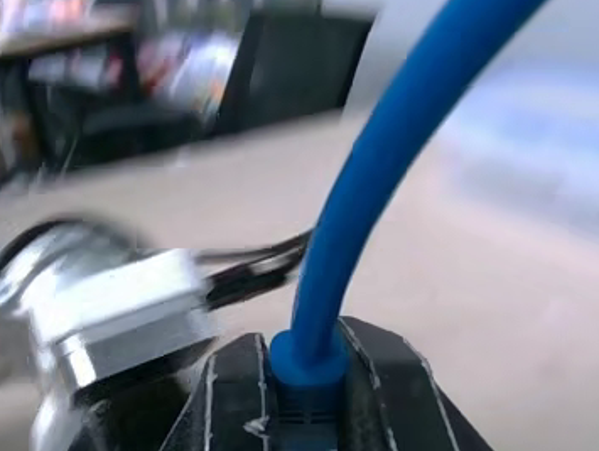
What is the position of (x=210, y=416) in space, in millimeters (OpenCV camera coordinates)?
(-10, 20, 70)

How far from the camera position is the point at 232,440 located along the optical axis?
6.6 cm

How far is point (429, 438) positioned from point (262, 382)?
0.020 meters

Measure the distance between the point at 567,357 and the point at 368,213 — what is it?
1.019ft

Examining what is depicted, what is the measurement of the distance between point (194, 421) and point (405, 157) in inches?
1.38

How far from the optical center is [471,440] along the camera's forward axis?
0.227ft

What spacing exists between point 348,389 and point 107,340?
0.105 m

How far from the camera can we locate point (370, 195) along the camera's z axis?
66mm

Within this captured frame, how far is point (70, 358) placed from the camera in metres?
0.168

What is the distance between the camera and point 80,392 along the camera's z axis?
0.556 ft

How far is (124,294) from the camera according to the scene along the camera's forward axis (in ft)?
0.578

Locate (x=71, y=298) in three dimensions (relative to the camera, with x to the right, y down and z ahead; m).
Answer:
(-0.062, 0.020, 0.177)

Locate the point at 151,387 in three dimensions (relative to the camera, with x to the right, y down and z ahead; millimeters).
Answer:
(-43, 46, 186)

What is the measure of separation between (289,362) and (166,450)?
2.1cm

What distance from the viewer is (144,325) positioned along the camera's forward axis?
17.3cm

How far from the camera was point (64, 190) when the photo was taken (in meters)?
0.705

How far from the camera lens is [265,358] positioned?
0.084 metres
